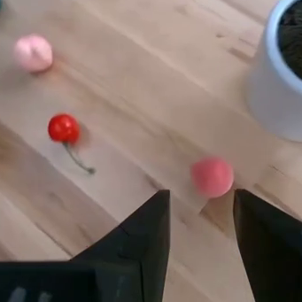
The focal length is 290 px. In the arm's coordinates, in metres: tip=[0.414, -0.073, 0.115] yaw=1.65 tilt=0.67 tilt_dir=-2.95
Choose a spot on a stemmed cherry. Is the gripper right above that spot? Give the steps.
Stemmed cherry: at (63, 129)
Spot straight below the gripper: (205, 222)
Gap right in the picture ≈ -0.113 m
Gap up in the picture ≈ 0.070 m
Picture right, in the arm's axes = (cos(yaw), sin(yaw)) = (cos(1.65), sin(1.65)) = (-0.079, 0.997)
Picture up, in the arm's axes = (-sin(yaw), cos(yaw)) = (-0.997, -0.079)
Move = gap right × picture right + gap up × picture up = -0.113 × (-0.079, 0.997) + 0.070 × (-0.997, -0.079) = (-0.061, -0.118) m
Target = tip + move = (0.414, -0.073) + (-0.061, -0.118) = (0.353, -0.191) m
Length of the move = √((-0.061)² + (-0.118)²) = 0.133 m
Lined up (within 0.02 m)? 0.133 ≥ 0.02, so no
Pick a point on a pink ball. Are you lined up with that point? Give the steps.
Pink ball: at (212, 176)
Spot straight below the gripper: (205, 222)
Gap right in the picture ≈ 0.005 m
Gap up in the picture ≈ 0.030 m
Picture right, in the arm's axes = (cos(yaw), sin(yaw)) = (cos(1.65), sin(1.65)) = (-0.079, 0.997)
Picture up, in the arm's axes = (-sin(yaw), cos(yaw)) = (-0.997, -0.079)
Move = gap right × picture right + gap up × picture up = 0.005 × (-0.079, 0.997) + 0.030 × (-0.997, -0.079) = (-0.030, 0.003) m
Target = tip + move = (0.414, -0.073) + (-0.030, 0.003) = (0.384, -0.070) m
Length of the move = √((-0.030)² + 0.003²) = 0.030 m
Lined up (within 0.02 m)? 0.030 ≥ 0.02, so no
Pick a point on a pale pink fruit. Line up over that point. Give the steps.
Pale pink fruit: at (34, 52)
Spot straight below the gripper: (205, 222)
Gap right in the picture ≈ -0.143 m
Gap up in the picture ≈ 0.139 m
Picture right, in the arm's axes = (cos(yaw), sin(yaw)) = (cos(1.65), sin(1.65)) = (-0.079, 0.997)
Picture up, in the arm's axes = (-sin(yaw), cos(yaw)) = (-0.997, -0.079)
Move = gap right × picture right + gap up × picture up = -0.143 × (-0.079, 0.997) + 0.139 × (-0.997, -0.079) = (-0.127, -0.154) m
Target = tip + move = (0.414, -0.073) + (-0.127, -0.154) = (0.287, -0.227) m
Length of the move = √((-0.127)² + (-0.154)²) = 0.200 m
Lined up before moving (within 0.02 m)? 0.200 ≥ 0.02, so no
